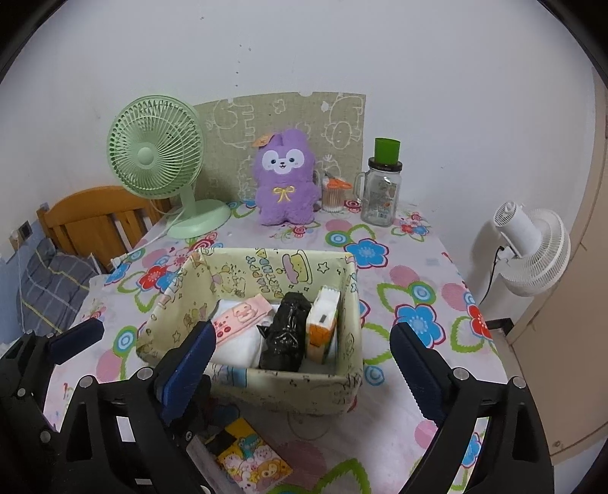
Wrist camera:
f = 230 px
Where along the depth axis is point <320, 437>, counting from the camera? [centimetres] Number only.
18.5
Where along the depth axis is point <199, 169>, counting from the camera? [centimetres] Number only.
39.4
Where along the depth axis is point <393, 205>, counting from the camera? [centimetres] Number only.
45.2
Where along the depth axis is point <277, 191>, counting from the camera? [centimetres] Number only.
46.7
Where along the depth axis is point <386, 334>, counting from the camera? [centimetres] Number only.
28.0
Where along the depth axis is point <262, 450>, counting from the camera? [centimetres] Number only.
15.8
